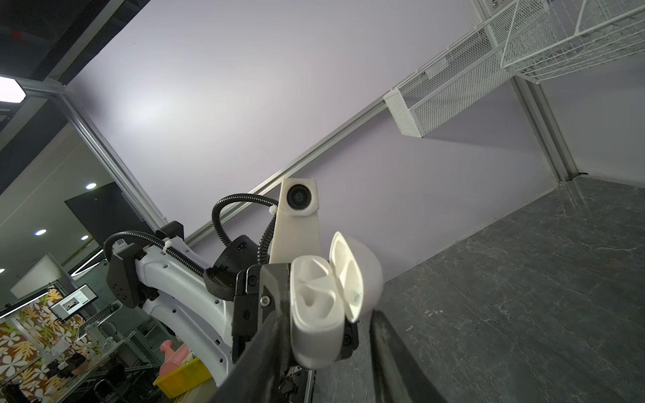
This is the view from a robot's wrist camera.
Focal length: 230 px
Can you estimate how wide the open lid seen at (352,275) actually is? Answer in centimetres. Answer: Roughly 2.1 cm
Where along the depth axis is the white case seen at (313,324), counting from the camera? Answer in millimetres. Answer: Roughly 86 mm
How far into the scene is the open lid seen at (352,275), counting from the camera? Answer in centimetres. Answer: Roughly 9.5 cm
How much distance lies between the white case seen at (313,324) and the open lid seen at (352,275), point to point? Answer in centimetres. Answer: Roughly 2.3 cm
